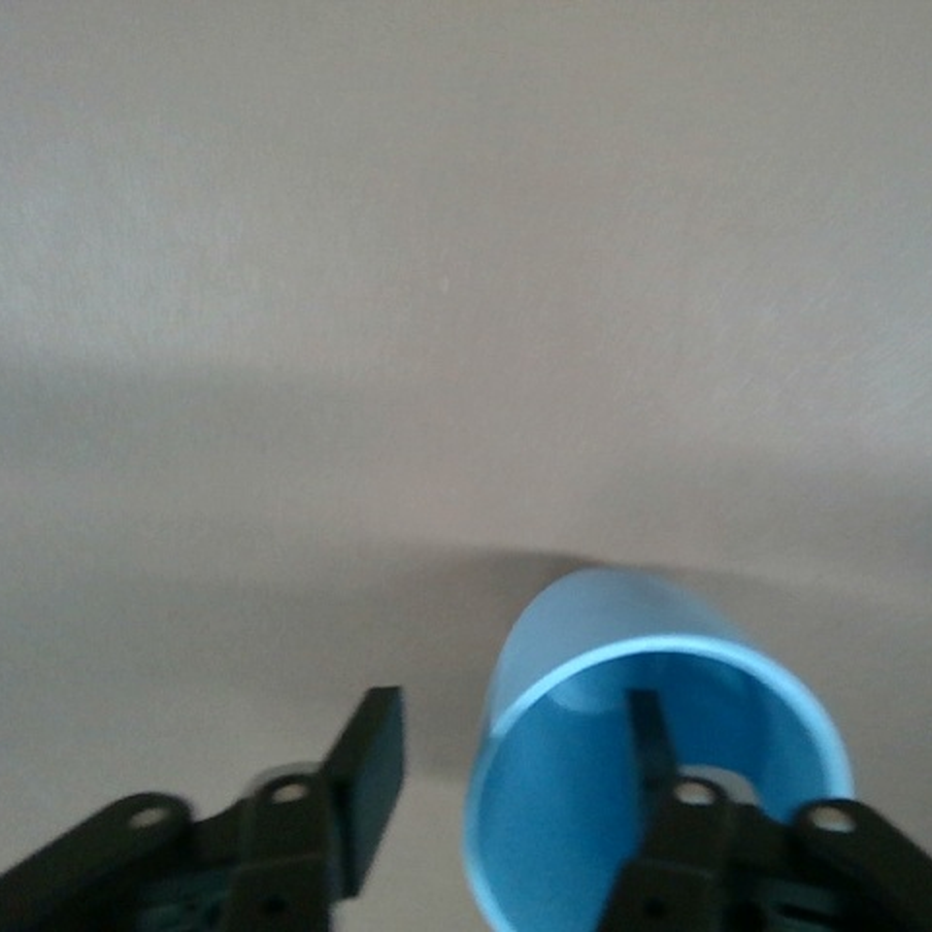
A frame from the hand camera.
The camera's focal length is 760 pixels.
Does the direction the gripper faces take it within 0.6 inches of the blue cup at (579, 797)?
nope

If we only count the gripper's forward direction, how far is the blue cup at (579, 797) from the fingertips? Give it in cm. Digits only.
3.8

